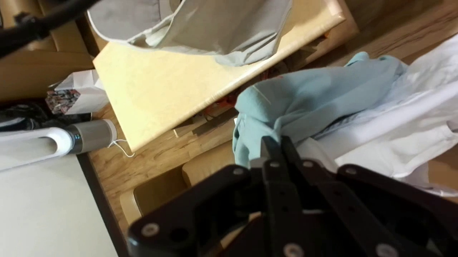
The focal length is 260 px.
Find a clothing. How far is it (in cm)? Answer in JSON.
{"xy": [229, 29], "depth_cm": 64.4}
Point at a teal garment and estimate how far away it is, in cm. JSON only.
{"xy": [290, 105], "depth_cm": 17.7}
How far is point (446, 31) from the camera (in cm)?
94.2
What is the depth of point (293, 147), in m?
0.150
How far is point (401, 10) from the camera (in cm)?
100.1
